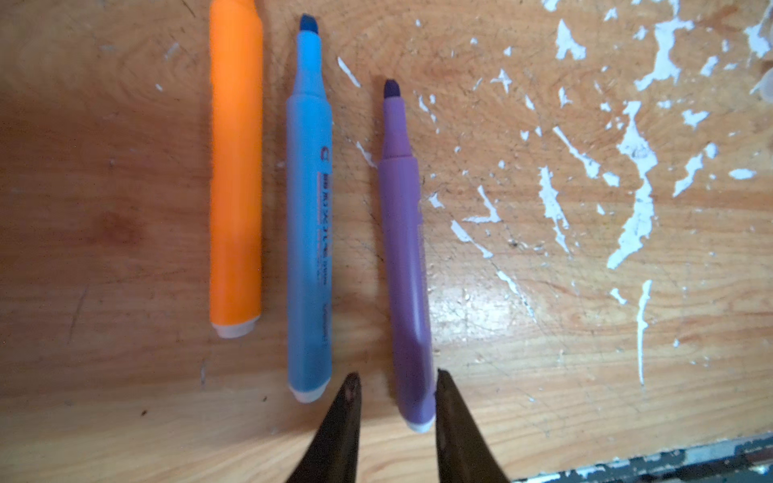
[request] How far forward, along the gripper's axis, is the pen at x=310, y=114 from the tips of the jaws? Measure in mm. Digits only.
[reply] 33
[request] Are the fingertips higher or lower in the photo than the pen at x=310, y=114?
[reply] lower
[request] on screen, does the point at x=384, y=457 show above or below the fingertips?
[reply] below
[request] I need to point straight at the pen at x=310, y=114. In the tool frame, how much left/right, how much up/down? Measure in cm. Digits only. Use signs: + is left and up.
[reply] [+2.5, +8.0]
